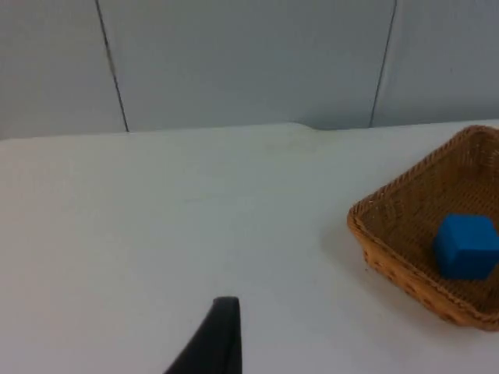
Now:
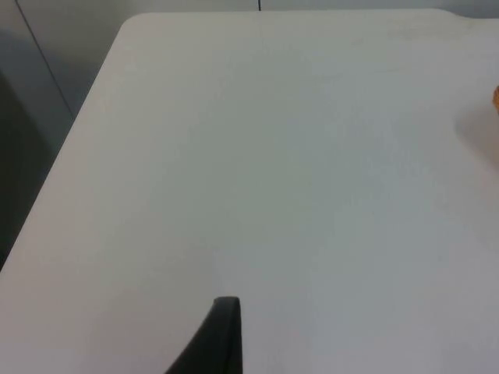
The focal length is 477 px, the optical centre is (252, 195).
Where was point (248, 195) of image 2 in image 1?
[124, 342]
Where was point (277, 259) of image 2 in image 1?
out of view
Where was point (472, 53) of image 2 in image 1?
[328, 165]
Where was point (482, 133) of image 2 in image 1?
[344, 246]
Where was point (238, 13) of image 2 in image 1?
[106, 134]
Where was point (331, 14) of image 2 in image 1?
[199, 131]
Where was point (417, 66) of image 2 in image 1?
[282, 181]
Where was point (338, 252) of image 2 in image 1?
out of view
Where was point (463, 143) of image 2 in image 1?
[329, 258]
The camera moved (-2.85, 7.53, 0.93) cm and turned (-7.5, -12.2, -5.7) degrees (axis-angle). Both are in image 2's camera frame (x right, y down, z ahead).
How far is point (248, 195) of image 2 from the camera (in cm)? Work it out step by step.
Match in image 1: (124, 342)
Lens distortion: small
Without the rotation = (124, 342) rotated by (7.5, 12.2, 5.7) degrees = (221, 264)
Shift in y = 264 - 195 = 69 px
Pixels from centre = 264 - 195 = 69 px
Depth = (focal length * move down - pixels from centre * move ahead) / shift = (477 * 7.53 - 69 * 0.93) / 69 = (3591.81 - 64.17) / 69 = 3527.64 / 69 = 51.1 cm
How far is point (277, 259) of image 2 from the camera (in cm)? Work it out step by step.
Match in image 1: out of view, so can't triangulate
Depth by eye ≈ 45.9 cm
